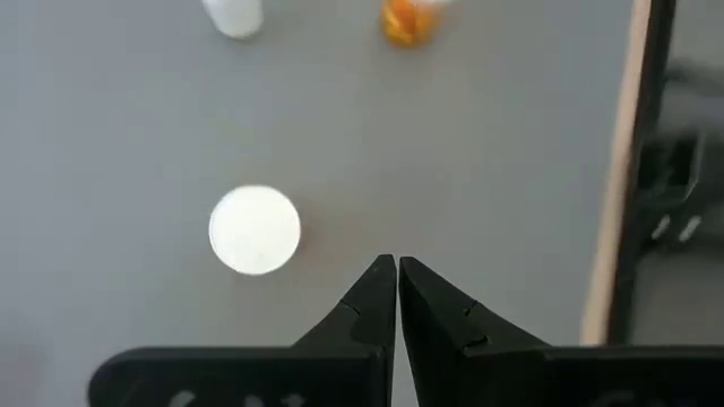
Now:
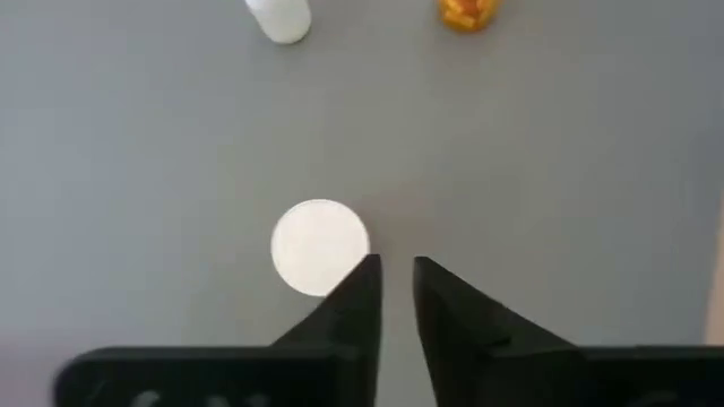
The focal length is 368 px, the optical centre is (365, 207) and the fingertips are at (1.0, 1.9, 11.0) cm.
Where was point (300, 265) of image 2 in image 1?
[237, 246]
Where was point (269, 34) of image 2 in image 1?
[222, 29]
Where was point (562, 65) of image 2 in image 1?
[486, 83]
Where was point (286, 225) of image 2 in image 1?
[225, 208]
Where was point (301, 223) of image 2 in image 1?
[240, 206]
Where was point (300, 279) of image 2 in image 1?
[237, 260]
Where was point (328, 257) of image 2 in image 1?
[264, 240]
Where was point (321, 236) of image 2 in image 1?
[257, 219]
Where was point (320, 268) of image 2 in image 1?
[257, 250]
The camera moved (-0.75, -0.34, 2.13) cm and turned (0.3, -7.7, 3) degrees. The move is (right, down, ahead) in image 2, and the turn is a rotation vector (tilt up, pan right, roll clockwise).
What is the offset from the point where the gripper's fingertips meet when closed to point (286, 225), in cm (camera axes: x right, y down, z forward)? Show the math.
In image 1: (225, 208)
Lens distortion: small
With the camera's turn undone = (225, 208) rotated by (-0.3, 7.7, -3) degrees = (279, 216)
Shift in y = 216 - 225 = -9 px, too small to triangulate
Estimated depth ≈ 14.7 cm
Right of the camera = (x - centre x) · depth / focal length = (286 - 365) · 14.7 / 368 = -3.2 cm
Down from the camera = (y - centre y) · depth / focal length = (225 - 207) · 14.7 / 368 = 0.7 cm
Offset = (right, down, depth) - fingertips = (-3.2, 0.7, 14.7) - (1.0, 1.9, 11.0) = (-4.2, -1.2, 3.7) cm
Between the fingers? no
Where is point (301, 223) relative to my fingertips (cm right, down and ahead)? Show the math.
In image 1: (240, 206)
Lens distortion: small
With the camera's turn undone = (240, 206) rotated by (-0.3, 7.7, -3) degrees = (293, 213)
Shift in y = 213 - 223 = -10 px
Pixels from centre = 213 - 207 = 6 px
Depth = (focal length · move down - pixels from centre · move ahead) / shift = (368 · (-0.34) - 6 · 2.13) / (-10) = (-125.12 - 12.78) / (-10) = -137.9 / (-10) = 13.8 cm
Right of the camera = (x - centre x) · depth / focal length = (301 - 365) · 13.8 / 368 = -2.4 cm
Down from the camera = (y - centre y) · depth / focal length = (223 - 207) · 13.8 / 368 = 0.6 cm
Offset = (right, down, depth) - fingertips = (-2.4, 0.6, 13.8) - (1.0, 1.9, 11.0) = (-3.4, -1.3, 2.8) cm
Between the fingers? no
